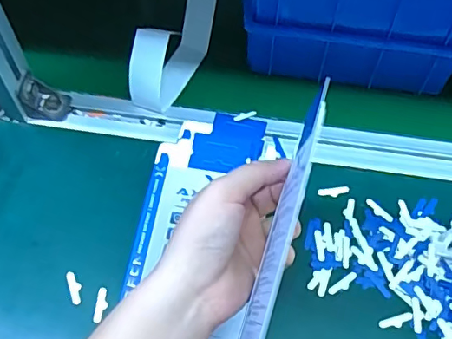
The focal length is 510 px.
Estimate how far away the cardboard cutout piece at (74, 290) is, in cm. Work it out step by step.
Endpoints: (70, 271), (78, 305)
Actual span: about 2.7 cm
Apparent span = sqrt((78 - 70)^2 + (305 - 271)^2) = 35 px
Distance from the camera = focal length * actual span / apparent span = 510 * 2.7 / 35 = 39.3 cm
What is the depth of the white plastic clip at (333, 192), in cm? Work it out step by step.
Endpoints: (317, 194), (350, 190)
Actual span: about 2.8 cm
Apparent span = sqrt((350 - 317)^2 + (194 - 190)^2) = 33 px
Distance from the camera = focal length * actual span / apparent span = 510 * 2.8 / 33 = 43.3 cm
